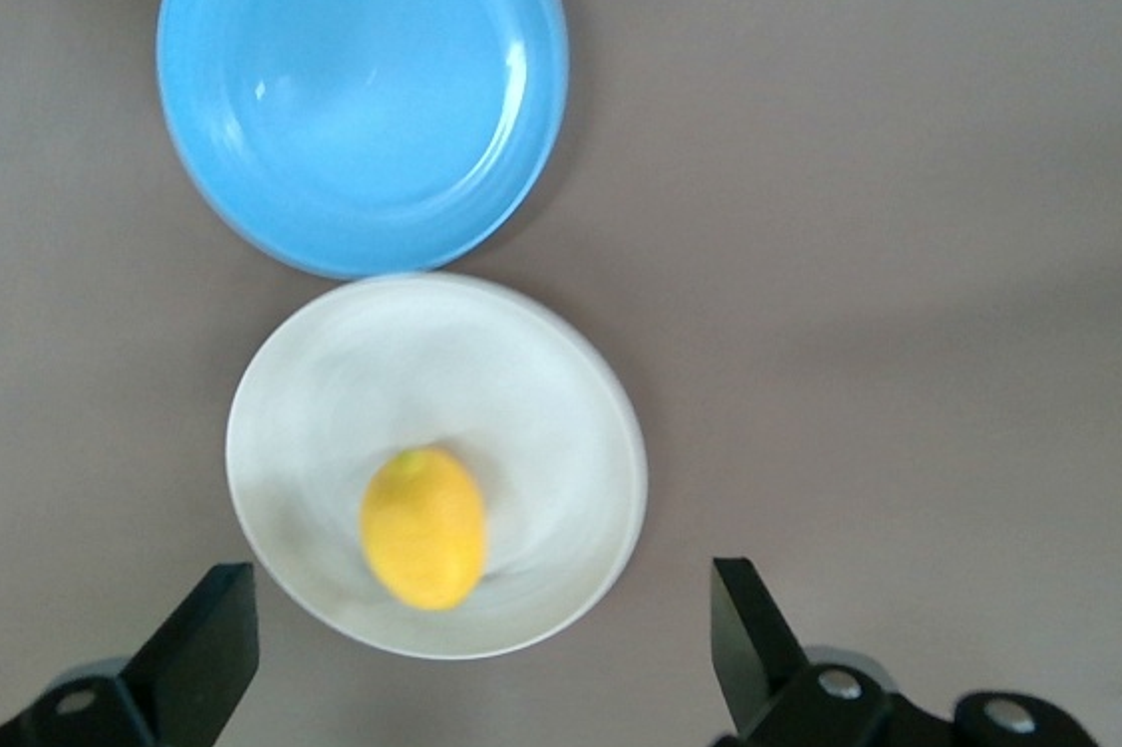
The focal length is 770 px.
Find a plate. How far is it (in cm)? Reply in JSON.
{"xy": [513, 381], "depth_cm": 41.8}
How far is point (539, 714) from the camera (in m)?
0.48
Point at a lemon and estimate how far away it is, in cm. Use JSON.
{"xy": [425, 526], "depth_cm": 39.3}
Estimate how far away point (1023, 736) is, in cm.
9.1
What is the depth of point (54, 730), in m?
0.10
